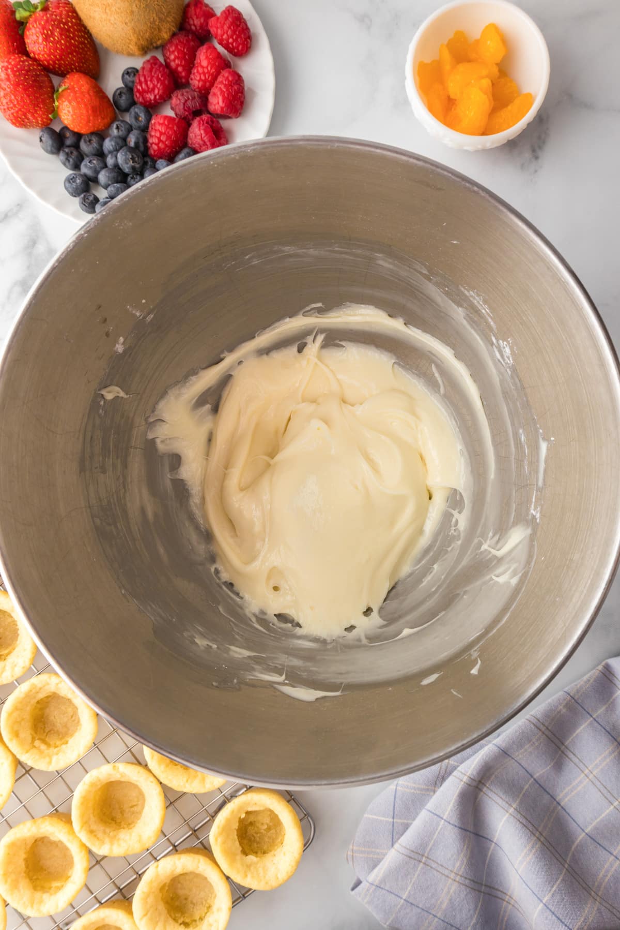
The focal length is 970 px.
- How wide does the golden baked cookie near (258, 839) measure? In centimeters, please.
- 4.7 cm.
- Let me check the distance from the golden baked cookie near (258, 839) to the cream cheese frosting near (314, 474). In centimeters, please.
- 17.8 cm.
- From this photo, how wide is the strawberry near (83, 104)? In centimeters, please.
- 3.0 cm.
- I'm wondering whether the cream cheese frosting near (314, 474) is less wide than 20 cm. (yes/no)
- Yes.
